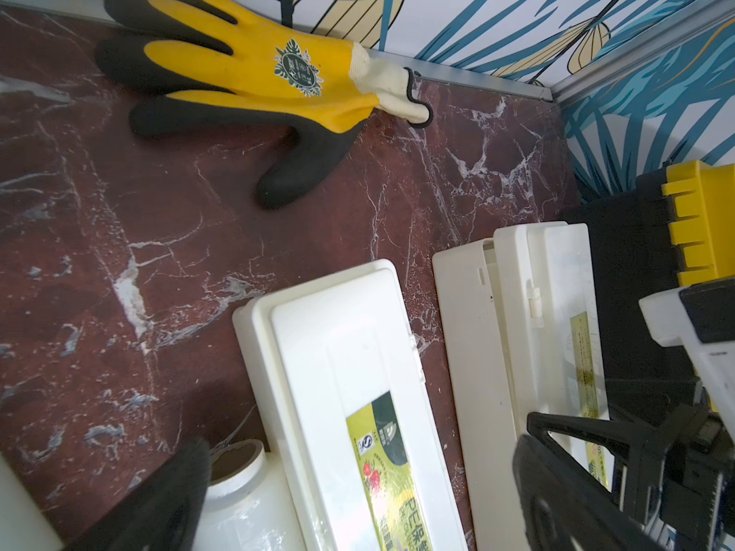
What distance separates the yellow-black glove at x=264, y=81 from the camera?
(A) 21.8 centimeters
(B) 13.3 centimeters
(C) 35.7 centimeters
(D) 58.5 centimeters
(A)
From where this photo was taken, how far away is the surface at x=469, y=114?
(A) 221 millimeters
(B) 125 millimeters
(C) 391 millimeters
(C)
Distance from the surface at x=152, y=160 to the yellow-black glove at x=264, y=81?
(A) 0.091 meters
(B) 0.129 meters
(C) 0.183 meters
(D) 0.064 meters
(A)
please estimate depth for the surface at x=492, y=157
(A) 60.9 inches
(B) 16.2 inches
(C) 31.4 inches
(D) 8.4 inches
(B)
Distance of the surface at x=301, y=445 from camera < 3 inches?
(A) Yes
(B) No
(B)
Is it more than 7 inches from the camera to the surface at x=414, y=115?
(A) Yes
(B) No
(A)
